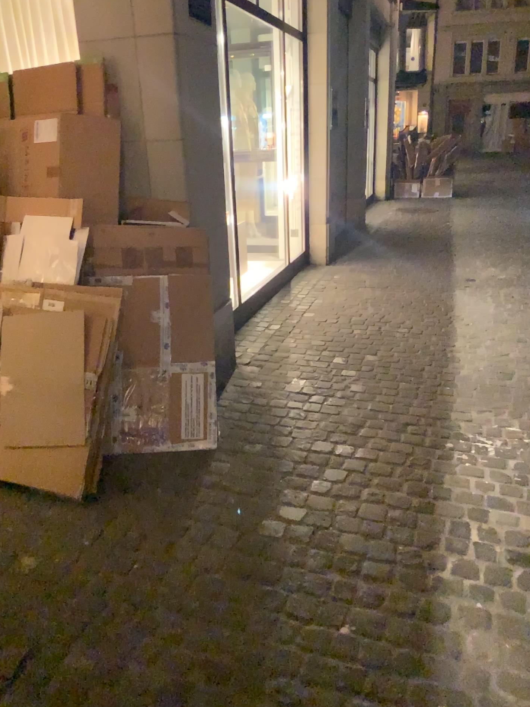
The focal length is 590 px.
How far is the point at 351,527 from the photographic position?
2.17 meters

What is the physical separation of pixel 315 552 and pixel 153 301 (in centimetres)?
132

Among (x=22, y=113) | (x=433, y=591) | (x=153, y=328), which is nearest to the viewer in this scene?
(x=433, y=591)

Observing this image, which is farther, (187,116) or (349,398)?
(349,398)

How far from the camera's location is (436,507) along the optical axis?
2272 mm

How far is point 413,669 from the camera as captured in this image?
1596 mm

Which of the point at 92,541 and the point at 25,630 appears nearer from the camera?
the point at 25,630

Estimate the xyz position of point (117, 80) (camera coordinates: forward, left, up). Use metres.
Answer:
(2.75, 0.69, 1.28)

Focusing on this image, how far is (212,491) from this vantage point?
7.90 ft

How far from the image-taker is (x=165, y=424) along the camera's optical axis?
8.89 feet

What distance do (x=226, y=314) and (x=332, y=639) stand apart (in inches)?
83.2

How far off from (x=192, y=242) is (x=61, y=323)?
28.9 inches

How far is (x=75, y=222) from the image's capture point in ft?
8.60

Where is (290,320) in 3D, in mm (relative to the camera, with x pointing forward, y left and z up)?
(4552, -198, 254)

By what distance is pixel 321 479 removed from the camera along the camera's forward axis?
97.2 inches

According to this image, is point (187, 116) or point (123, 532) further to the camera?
point (187, 116)

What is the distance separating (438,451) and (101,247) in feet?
5.89

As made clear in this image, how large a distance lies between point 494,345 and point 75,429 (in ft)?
9.22

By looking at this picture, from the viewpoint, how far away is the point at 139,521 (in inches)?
87.4

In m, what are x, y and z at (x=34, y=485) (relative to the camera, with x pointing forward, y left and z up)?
(2.37, 0.92, -0.53)

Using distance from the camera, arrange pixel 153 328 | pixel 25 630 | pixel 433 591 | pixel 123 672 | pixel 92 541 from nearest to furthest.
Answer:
pixel 123 672, pixel 25 630, pixel 433 591, pixel 92 541, pixel 153 328

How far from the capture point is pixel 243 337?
166 inches

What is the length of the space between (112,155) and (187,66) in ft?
1.78
